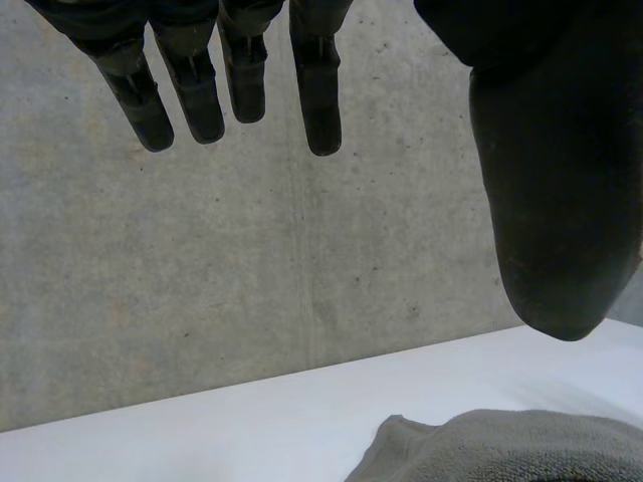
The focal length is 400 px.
The camera depth at the spot at pixel x=90, y=90 is 574 millimeters.
Measured in 3D, the distance from the spot at pixel x=305, y=449 to the spot at pixel x=90, y=90 is 588 millimeters.
The spot at pixel x=455, y=399 appears at a camera distance of 609 millimeters.
In the real scene, the spot at pixel x=445, y=125 and the spot at pixel x=347, y=415 are separated by 552 millimeters, point to point.
distance from the spot at pixel x=455, y=399 to the spot at pixel x=220, y=390 is roughly 377 millimeters
